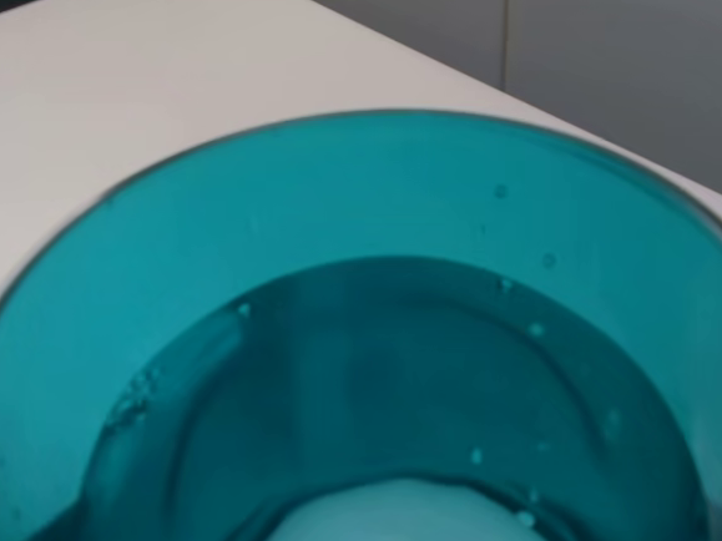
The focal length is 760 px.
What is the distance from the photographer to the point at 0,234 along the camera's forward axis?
1.159 ft

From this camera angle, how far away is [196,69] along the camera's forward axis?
43.7cm

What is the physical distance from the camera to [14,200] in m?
0.37

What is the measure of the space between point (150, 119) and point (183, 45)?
76 mm

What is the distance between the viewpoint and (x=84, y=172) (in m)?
0.38

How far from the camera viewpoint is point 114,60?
454 millimetres

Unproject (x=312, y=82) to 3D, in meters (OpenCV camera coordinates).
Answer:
(-0.026, -0.102, 0.413)

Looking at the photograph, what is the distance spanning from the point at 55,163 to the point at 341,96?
0.490 ft

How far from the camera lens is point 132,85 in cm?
43.3

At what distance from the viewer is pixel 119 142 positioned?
39.5cm

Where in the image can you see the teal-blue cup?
(365, 337)

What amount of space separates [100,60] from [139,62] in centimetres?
2.6

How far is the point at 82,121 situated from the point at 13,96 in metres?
0.06

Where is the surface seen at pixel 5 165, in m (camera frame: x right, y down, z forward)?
(-0.181, -0.054, 0.393)

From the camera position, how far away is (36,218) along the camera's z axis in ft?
1.18
